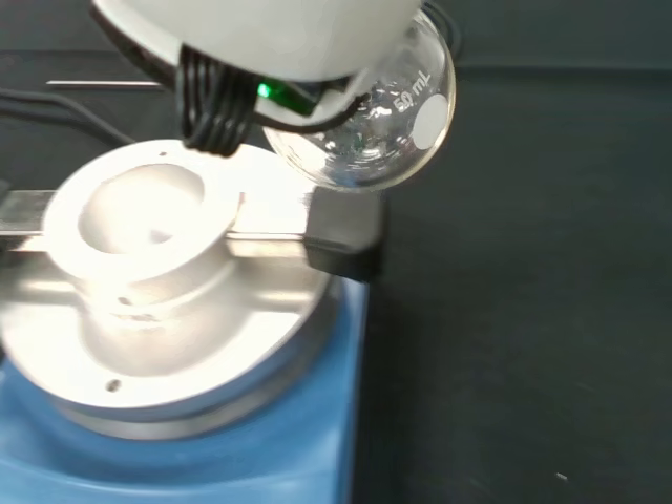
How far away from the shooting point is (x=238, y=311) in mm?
249

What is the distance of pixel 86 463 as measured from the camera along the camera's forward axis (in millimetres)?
246

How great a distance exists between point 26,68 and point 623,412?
523mm

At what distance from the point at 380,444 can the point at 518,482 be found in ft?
0.21

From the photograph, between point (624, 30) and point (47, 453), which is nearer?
point (47, 453)

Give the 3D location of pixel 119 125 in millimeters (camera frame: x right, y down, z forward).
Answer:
(-166, -97, 489)

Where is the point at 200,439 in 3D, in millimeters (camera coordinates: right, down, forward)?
(-54, 72, 250)

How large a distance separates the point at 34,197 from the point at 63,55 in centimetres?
34.2

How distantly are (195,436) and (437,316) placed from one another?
0.494ft

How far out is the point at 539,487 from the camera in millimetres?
283

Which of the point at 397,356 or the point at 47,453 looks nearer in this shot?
the point at 47,453

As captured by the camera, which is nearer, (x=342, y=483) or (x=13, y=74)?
(x=342, y=483)

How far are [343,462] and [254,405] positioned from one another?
0.134 feet

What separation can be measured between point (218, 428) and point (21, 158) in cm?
32.3

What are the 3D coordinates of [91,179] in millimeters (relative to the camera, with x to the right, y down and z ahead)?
(-103, -31, 268)

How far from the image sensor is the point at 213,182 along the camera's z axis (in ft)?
0.84

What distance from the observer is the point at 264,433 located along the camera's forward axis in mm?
250

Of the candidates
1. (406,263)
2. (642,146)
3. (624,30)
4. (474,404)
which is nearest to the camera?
(474,404)

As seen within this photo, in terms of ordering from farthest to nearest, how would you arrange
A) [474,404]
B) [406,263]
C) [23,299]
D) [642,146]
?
[642,146]
[406,263]
[474,404]
[23,299]

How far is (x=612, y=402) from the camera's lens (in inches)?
12.01

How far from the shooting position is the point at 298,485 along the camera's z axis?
0.23 meters

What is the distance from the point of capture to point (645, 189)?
39.2 centimetres

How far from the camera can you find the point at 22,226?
0.26 metres
